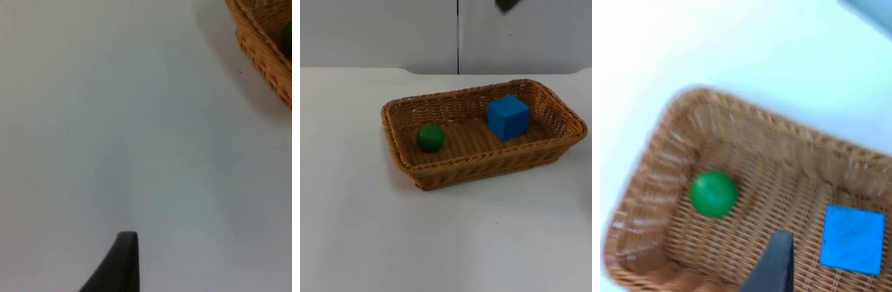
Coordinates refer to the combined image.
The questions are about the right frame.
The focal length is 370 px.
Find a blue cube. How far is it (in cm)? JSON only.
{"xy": [854, 238], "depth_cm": 30.3}
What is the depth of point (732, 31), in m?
0.424
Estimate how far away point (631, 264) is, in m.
0.325
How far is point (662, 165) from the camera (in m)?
0.343
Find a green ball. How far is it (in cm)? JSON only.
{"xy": [713, 193], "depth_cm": 33.4}
